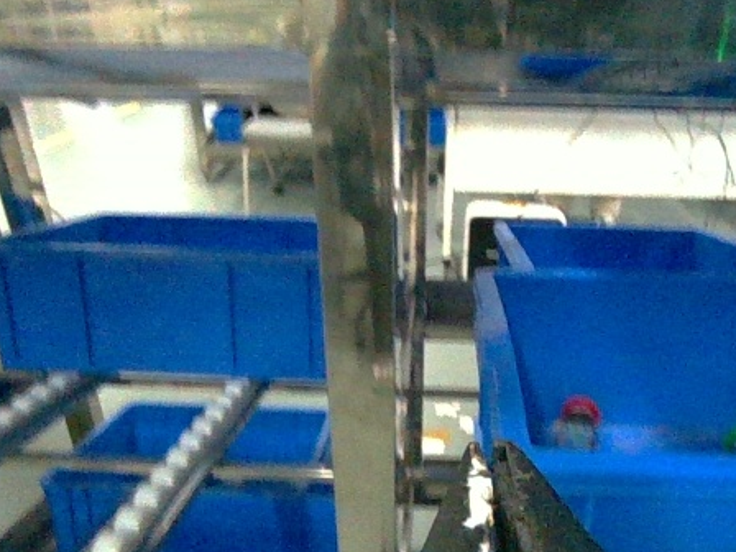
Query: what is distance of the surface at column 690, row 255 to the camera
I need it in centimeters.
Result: It's about 102.0 centimeters away.
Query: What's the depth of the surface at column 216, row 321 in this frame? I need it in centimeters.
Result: About 82.6 centimeters from the camera.
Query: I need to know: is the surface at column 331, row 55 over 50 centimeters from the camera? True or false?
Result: False
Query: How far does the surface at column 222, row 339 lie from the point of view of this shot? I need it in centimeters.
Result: Depth: 83.1 centimeters.
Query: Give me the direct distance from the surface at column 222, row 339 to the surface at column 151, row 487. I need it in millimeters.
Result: Straight line: 251 millimeters.
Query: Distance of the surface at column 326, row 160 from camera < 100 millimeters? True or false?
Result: False
